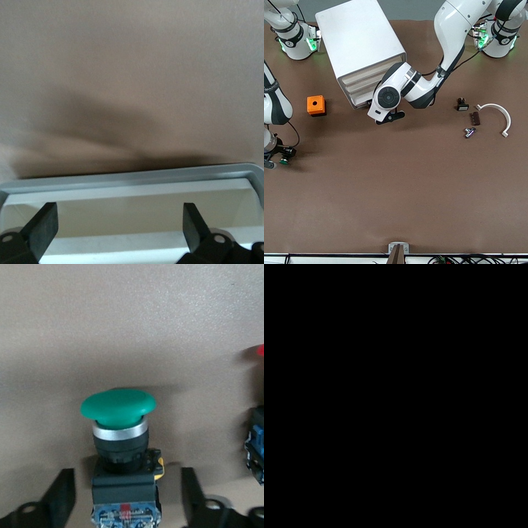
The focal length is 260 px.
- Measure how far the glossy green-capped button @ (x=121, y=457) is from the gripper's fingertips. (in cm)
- About 3.8 centimetres.
